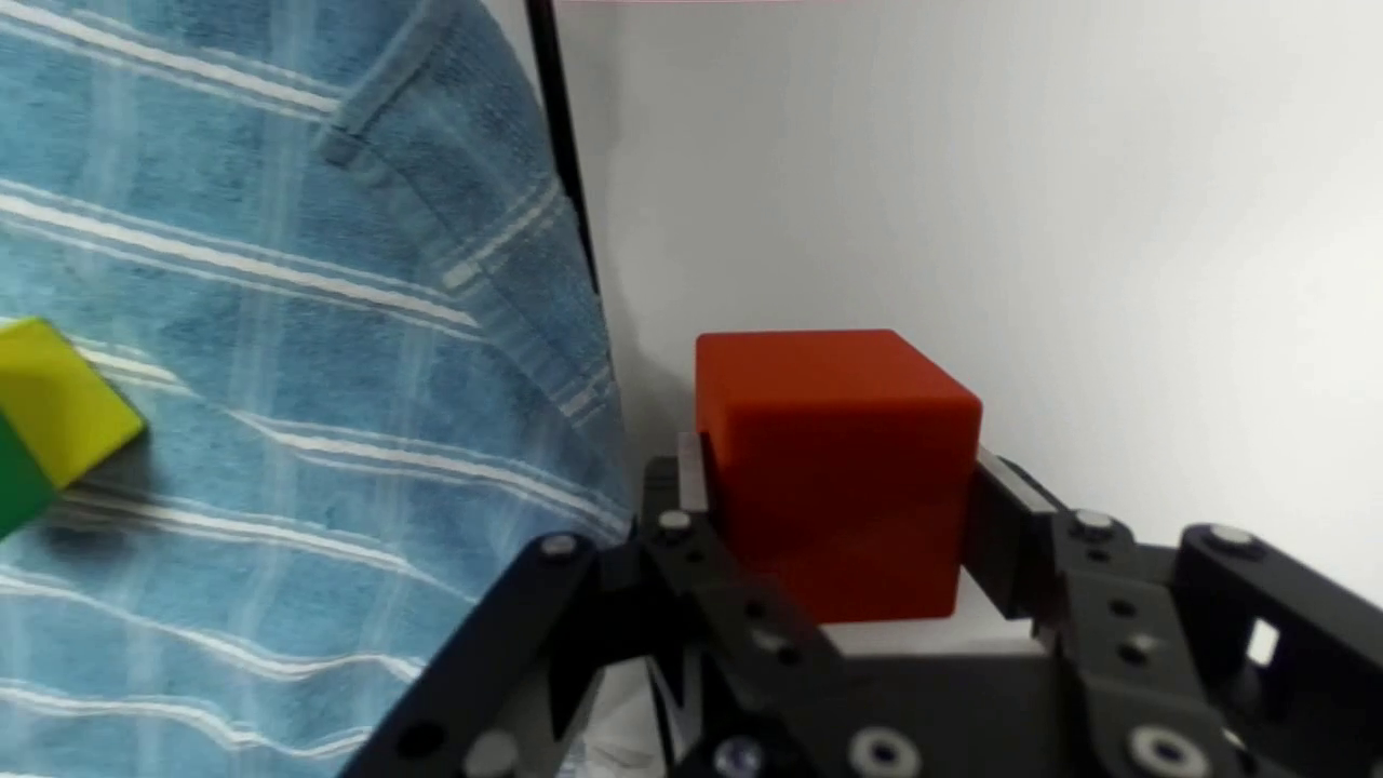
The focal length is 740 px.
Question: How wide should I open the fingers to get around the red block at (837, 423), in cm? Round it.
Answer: 5cm

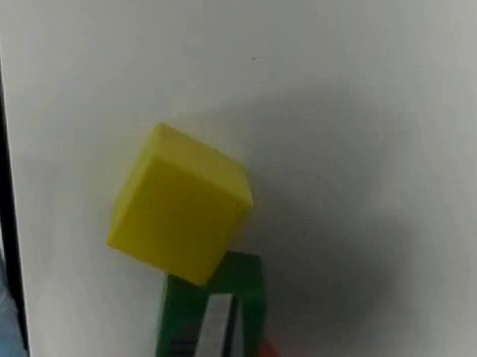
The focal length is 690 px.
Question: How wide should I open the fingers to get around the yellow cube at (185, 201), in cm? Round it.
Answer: 5cm

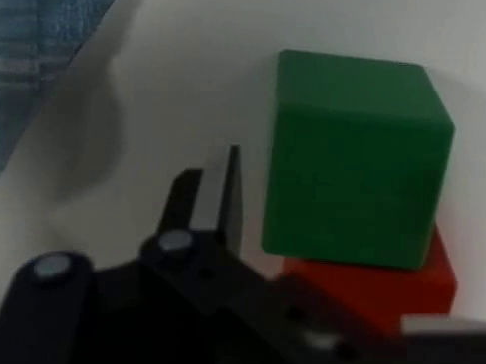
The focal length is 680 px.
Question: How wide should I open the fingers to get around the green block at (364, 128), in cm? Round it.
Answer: 5cm

